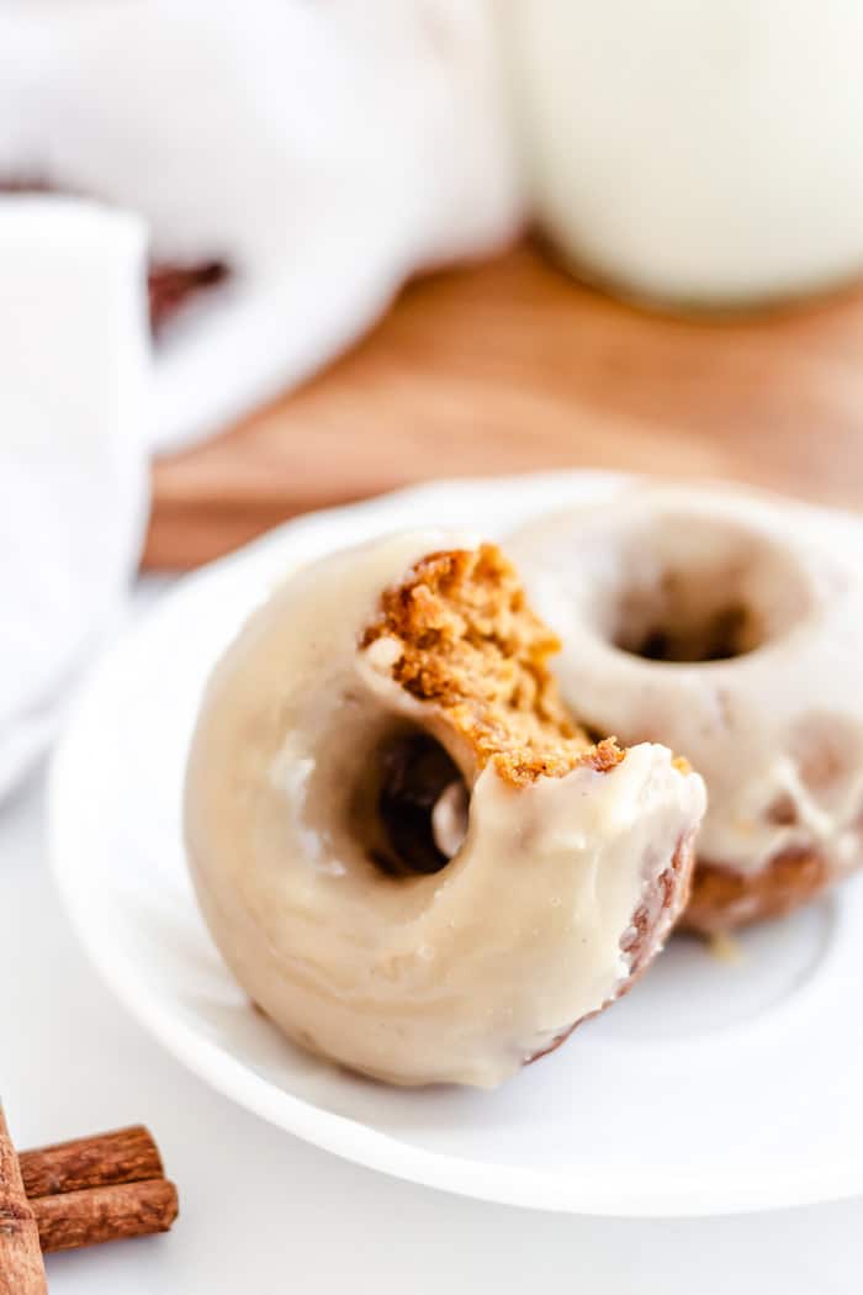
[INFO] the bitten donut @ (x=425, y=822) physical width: 7.5 cm
